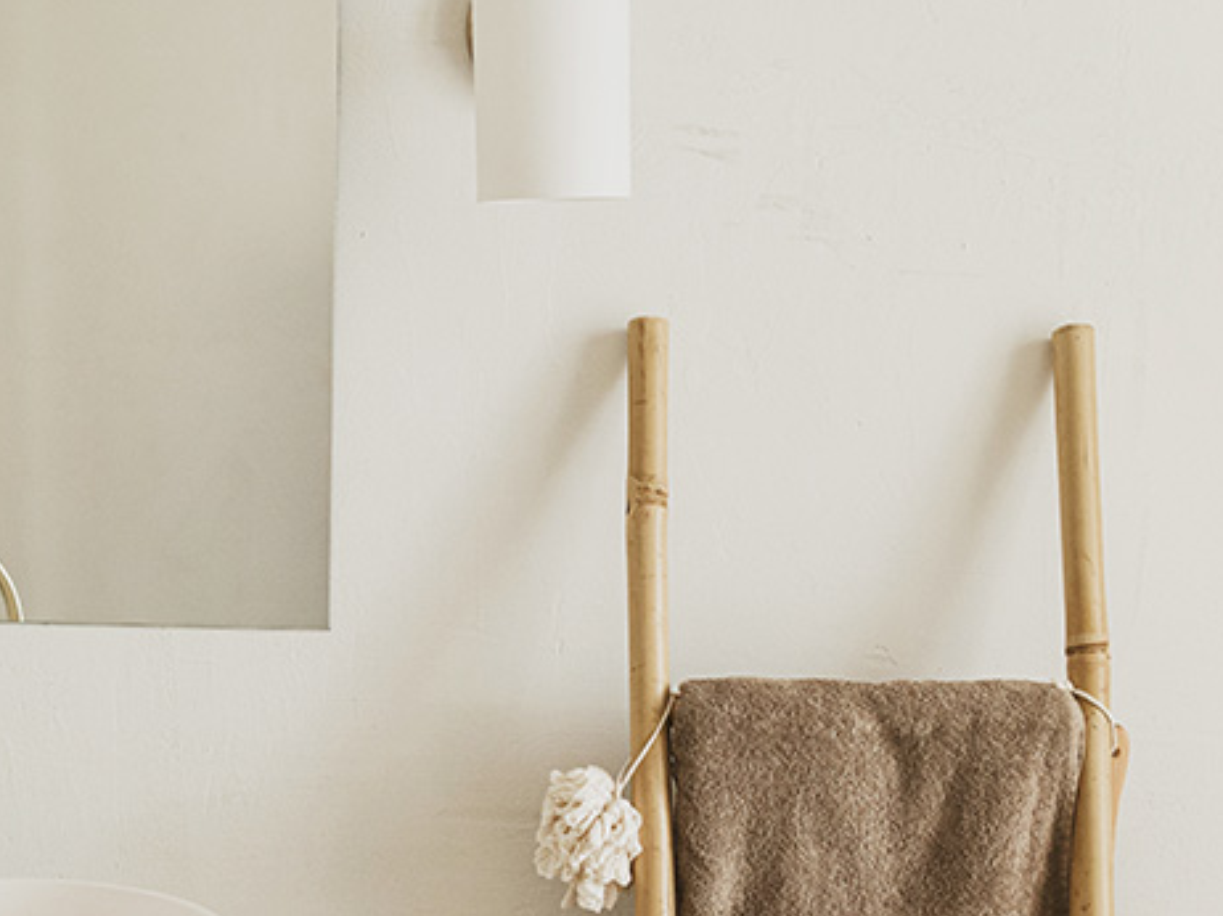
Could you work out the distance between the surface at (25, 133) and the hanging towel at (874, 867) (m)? 0.90 m.
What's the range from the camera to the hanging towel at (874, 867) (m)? 1.77 m.
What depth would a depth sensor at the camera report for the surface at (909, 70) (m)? 1.82 m.
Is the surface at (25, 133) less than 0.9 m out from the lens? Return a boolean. False
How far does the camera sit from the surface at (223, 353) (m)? 1.86 m.
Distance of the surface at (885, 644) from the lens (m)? 1.89 m.
